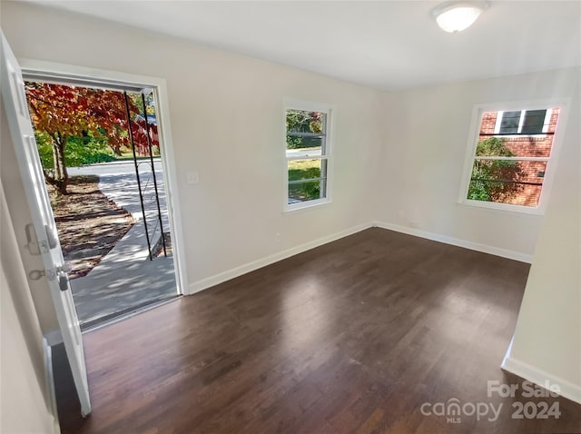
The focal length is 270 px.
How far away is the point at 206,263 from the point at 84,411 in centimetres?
155

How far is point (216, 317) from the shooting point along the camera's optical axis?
2484mm

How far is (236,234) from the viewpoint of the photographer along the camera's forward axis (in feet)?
10.4

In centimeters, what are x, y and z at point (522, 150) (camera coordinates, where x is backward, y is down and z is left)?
(-362, -90, -314)

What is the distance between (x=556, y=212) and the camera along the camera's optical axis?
162 cm

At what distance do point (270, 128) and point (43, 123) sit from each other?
3.29m

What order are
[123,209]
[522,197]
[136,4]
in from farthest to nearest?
1. [123,209]
2. [522,197]
3. [136,4]

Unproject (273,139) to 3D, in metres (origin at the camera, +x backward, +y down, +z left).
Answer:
(-3.24, -0.94, 0.20)

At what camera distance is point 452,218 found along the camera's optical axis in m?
4.27

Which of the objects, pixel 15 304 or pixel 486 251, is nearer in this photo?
pixel 15 304

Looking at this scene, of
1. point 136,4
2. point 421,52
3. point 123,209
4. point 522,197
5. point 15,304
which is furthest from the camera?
point 123,209

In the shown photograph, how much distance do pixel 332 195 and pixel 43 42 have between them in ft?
11.6

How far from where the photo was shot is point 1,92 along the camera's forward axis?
53.0 inches

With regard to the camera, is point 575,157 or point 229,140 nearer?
point 575,157

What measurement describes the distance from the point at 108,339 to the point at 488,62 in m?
4.60

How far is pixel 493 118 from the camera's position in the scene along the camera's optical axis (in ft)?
12.3

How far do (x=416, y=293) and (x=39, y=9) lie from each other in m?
3.90

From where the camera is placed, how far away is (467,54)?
2.65m

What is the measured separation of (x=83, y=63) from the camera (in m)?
1.95

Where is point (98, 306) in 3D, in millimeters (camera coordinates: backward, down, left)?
(-2658, 891, 1912)

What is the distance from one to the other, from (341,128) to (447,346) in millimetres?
3147

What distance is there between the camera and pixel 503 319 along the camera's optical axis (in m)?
2.48

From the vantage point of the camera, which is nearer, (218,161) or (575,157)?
(575,157)
